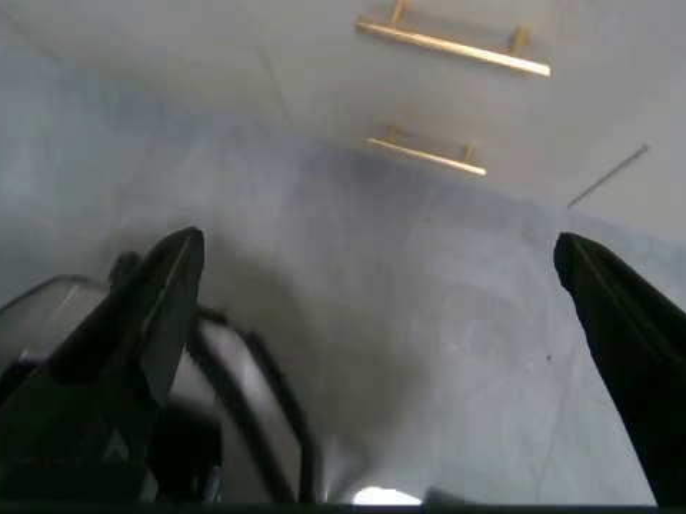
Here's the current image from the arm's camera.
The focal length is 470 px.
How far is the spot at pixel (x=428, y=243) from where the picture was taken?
686 mm

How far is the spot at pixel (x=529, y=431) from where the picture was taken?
664 mm

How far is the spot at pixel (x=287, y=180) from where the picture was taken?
720 mm

